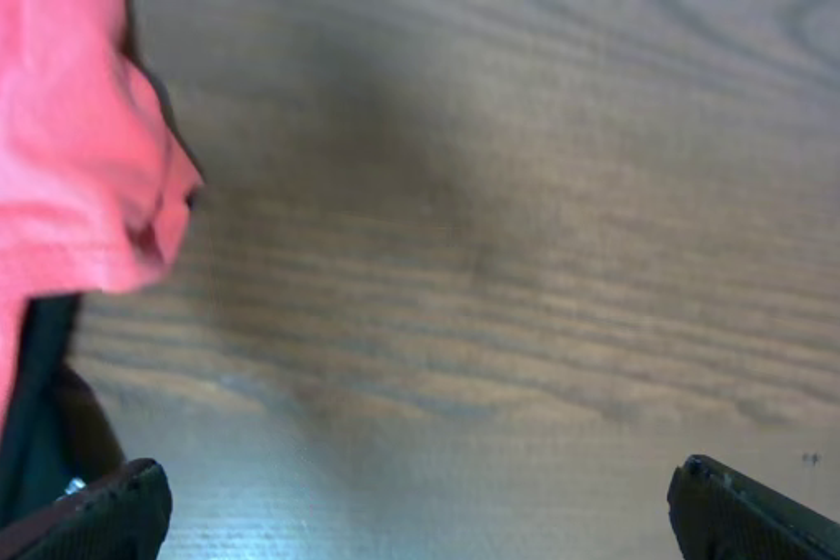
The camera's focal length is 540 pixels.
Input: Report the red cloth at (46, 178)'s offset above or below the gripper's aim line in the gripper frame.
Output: Up 2.5 centimeters
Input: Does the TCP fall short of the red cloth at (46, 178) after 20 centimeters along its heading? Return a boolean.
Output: False
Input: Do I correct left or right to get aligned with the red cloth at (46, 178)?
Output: Left
